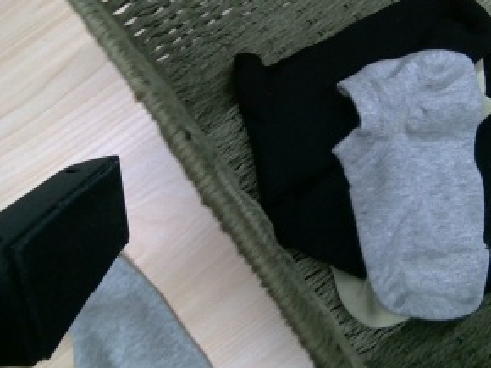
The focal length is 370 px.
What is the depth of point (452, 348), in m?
0.206
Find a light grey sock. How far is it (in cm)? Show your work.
Position in the image: (403, 156)
Edge pixels: (405, 57), (416, 316)
Span in the image = √((416 - 405)² + (316 - 57)²) = 259 px
True span ≈ 13.0 cm
Distance from the camera = focal length × true span / span in the image = 370 × 13.0 / 259 = 18.6 cm
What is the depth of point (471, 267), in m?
0.188
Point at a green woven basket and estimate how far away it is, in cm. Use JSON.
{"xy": [171, 17], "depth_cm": 19.7}
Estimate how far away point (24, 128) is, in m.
0.250
